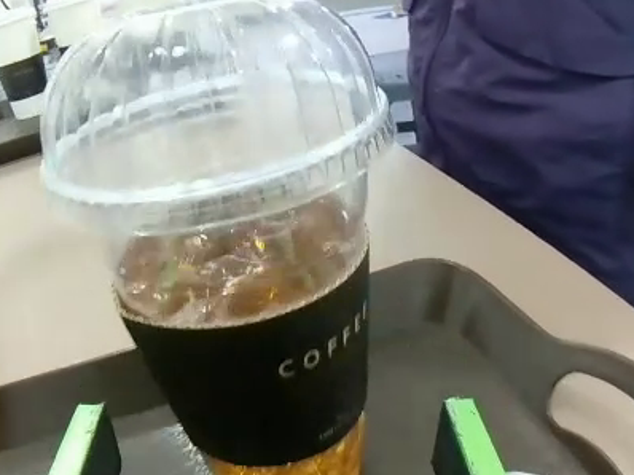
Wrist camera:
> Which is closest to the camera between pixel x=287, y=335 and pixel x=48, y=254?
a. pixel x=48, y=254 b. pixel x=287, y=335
b. pixel x=287, y=335
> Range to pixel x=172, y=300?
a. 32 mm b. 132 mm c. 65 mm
b. 132 mm
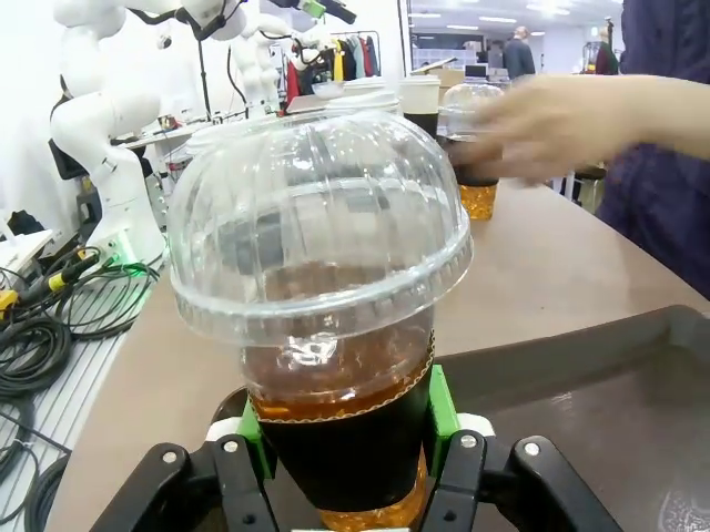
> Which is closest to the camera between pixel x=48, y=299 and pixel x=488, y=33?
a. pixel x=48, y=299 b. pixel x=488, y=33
a. pixel x=48, y=299
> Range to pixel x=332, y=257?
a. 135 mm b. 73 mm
b. 73 mm
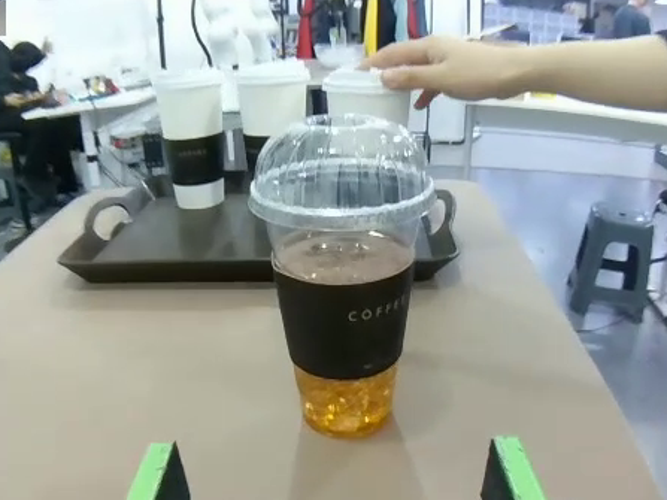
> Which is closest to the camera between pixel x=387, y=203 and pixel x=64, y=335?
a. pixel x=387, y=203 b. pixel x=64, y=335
a. pixel x=387, y=203
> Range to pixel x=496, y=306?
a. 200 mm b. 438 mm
b. 438 mm
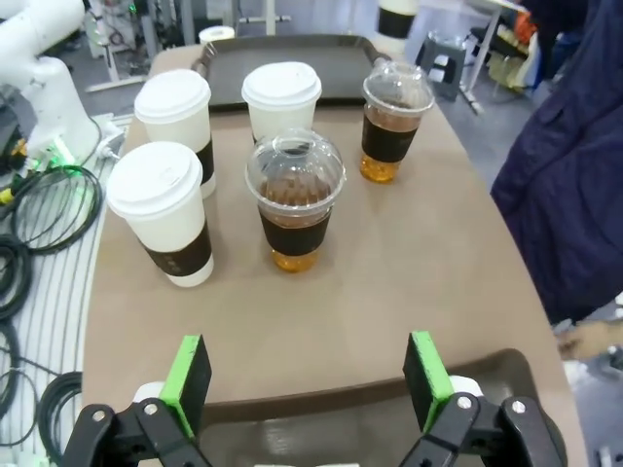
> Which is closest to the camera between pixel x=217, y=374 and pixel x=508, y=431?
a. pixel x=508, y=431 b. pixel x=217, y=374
a. pixel x=508, y=431
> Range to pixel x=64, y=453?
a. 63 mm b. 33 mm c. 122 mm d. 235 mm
a. 63 mm
